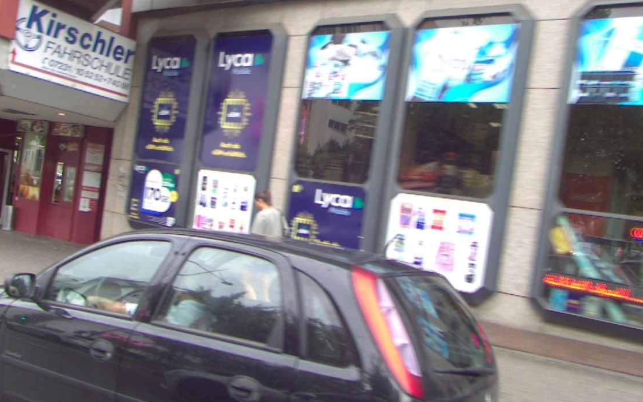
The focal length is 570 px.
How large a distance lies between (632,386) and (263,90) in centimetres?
685

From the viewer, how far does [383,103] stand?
849 cm

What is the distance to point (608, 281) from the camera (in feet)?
22.3

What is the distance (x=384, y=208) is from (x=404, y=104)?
1478mm

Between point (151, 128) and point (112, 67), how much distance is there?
150 centimetres

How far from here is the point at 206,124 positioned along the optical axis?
10.5 meters

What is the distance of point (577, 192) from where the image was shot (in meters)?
7.77

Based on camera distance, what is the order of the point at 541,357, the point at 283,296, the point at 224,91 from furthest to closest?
the point at 224,91 → the point at 541,357 → the point at 283,296

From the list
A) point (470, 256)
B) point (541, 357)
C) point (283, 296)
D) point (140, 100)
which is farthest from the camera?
point (140, 100)

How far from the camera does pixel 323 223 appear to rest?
898 centimetres

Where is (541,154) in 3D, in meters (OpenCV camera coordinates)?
(2.83, -0.57, 7.43)

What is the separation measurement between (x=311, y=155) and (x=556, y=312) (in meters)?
4.55

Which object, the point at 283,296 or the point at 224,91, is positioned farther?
the point at 224,91

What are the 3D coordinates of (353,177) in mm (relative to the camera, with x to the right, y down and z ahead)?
(492, -346, 8851)

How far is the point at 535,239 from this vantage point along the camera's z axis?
7376 millimetres

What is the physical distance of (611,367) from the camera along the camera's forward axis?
6.74m

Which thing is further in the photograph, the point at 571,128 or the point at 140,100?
the point at 140,100

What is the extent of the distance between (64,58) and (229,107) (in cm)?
331

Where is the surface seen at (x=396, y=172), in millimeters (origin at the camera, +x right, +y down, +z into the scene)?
(1079, -396, 8318)

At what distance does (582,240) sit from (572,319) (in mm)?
964

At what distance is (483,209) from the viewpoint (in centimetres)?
765

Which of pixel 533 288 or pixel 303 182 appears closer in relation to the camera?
pixel 533 288

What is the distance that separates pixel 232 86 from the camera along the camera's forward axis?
10253mm
